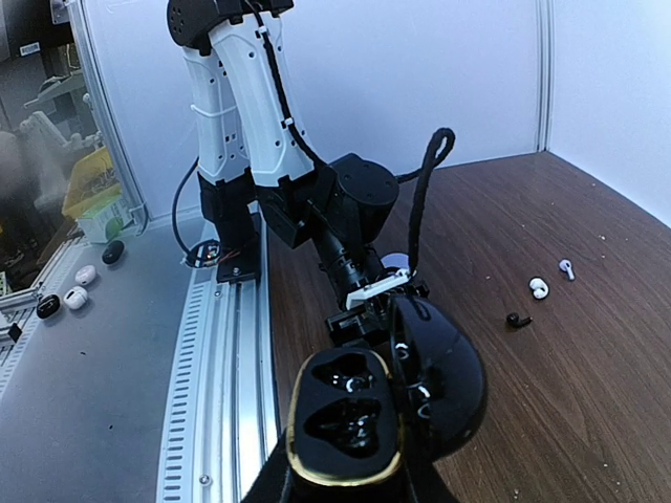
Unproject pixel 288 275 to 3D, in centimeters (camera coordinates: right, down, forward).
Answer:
(-7.5, 3.7, 51.2)

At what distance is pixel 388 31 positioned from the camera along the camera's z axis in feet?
2.06

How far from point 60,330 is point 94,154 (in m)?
0.69

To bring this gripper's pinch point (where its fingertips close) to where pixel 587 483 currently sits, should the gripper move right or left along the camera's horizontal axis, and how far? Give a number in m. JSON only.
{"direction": "right", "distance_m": 0.211}

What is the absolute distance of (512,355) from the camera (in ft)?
1.11

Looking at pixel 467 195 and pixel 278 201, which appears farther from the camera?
pixel 467 195

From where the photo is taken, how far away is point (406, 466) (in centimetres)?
6.9

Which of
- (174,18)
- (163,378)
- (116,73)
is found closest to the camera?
(174,18)

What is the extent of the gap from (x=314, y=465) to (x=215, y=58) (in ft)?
1.33

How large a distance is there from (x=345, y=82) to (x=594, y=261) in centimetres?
56.5

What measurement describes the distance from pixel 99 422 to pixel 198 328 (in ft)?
0.60

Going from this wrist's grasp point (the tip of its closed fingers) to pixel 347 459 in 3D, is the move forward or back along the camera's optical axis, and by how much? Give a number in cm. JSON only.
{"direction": "back", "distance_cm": 2.8}

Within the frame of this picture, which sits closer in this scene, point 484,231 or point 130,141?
point 484,231

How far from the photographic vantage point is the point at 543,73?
0.71m

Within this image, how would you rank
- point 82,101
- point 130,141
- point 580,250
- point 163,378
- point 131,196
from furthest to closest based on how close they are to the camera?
point 82,101
point 131,196
point 130,141
point 580,250
point 163,378

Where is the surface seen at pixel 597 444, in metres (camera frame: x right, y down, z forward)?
(0.236, 0.180, 0.232)

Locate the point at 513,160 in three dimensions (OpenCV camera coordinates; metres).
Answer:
(0.404, -0.207, 0.749)

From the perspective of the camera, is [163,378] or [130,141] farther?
[130,141]

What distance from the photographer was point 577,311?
1.201ft

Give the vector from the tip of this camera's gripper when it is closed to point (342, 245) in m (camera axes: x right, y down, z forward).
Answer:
(0.000, -0.058, 0.253)

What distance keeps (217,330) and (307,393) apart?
1.275 ft

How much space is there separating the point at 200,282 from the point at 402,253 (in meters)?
0.31

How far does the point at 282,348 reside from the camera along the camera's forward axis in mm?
399

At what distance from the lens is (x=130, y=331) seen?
0.44 meters

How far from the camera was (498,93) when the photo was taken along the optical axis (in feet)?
2.42

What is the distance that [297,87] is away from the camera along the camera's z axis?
65.8cm

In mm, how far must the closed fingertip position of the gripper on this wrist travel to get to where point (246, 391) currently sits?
294
